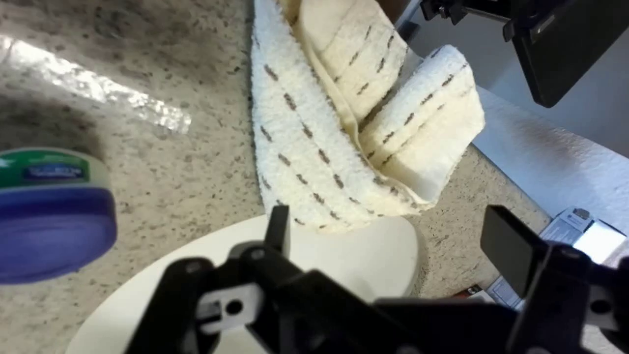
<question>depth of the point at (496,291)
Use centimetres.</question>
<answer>61 cm</answer>
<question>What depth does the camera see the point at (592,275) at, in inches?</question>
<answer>4 in</answer>
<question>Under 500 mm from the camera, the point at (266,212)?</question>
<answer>Yes</answer>
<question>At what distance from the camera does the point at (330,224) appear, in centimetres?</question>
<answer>26 cm</answer>
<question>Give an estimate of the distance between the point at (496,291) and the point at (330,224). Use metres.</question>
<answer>0.48 m</answer>
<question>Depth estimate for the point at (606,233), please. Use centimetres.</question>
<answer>55 cm</answer>
